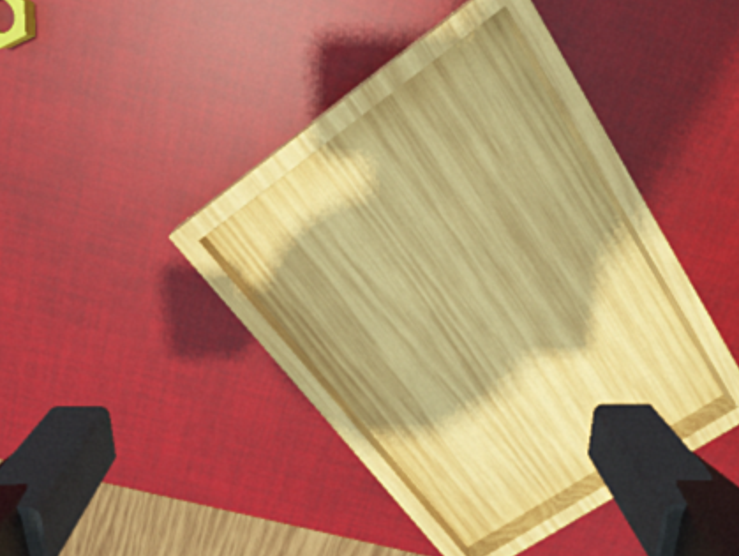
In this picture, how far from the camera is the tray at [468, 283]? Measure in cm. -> It's about 25.3 centimeters away.
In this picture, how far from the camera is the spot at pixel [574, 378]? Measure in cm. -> It's about 26.8 centimeters away.
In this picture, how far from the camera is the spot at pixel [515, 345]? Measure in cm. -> It's about 26.2 centimeters away.
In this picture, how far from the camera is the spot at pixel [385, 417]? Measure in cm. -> It's about 26.8 centimeters away.
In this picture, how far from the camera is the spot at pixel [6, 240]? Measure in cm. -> It's about 24.1 centimeters away.
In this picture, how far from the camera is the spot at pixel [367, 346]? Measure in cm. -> It's about 25.8 centimeters away.
